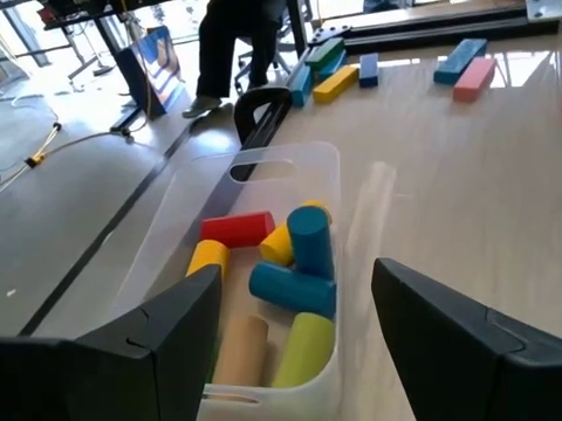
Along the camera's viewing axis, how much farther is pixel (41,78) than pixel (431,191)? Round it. Roughly 348 centimetres.
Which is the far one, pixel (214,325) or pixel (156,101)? Pixel (156,101).
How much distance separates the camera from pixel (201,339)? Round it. Roughly 8 centimetres.
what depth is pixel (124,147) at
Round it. Roughly 249 centimetres.
